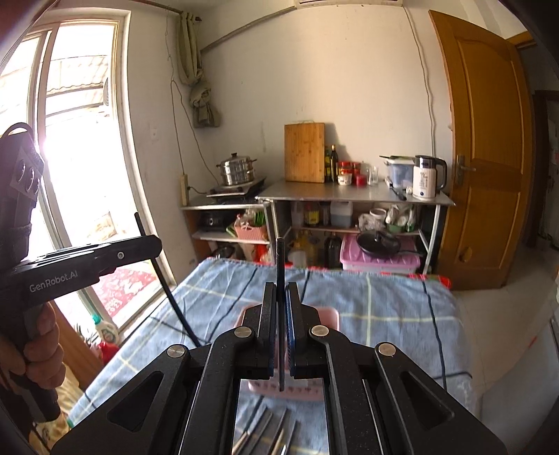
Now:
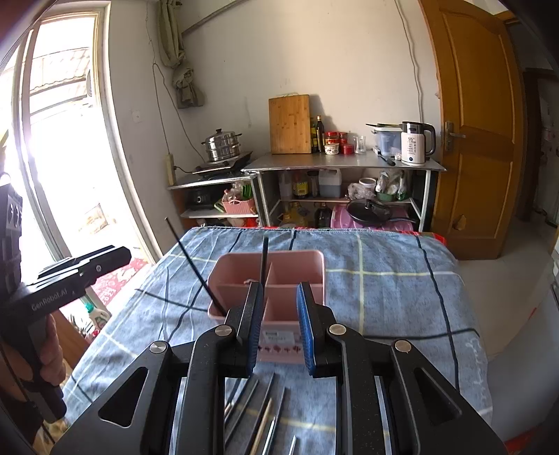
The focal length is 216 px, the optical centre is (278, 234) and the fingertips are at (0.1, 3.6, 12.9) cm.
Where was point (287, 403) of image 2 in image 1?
[297, 433]
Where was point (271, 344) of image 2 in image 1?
[286, 386]
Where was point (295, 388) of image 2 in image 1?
[304, 421]
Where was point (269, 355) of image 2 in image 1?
[283, 393]
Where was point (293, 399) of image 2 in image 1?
[303, 430]
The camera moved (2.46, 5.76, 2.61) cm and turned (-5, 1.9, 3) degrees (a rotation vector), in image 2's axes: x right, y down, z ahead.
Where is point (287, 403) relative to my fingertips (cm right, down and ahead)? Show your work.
In image 1: (297, 433)
Lens distortion: too large to triangulate
Depth by eye ≈ 22.5 cm
Right of the camera ≈ 1.2 cm
Down from the camera ≈ 22.7 cm
From the fingertips = (right, down, depth) − fingertips = (1.2, 22.7, 22.5) − (0.1, 3.6, 12.9) = (1.1, 19.1, 9.6) cm
Would closing now pinch that exact spot? no
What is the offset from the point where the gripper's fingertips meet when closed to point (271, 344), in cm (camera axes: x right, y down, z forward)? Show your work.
In image 1: (286, 386)
Lens distortion: too large to triangulate
Depth by eye ≈ 26.7 cm
Right of the camera ≈ -1.0 cm
Down from the camera ≈ 15.0 cm
From the fingertips = (right, down, depth) − fingertips = (-1.0, 15.0, 26.7) − (0.1, 3.6, 12.9) = (-1.1, 11.4, 13.8) cm
Would closing now pinch that exact spot? no
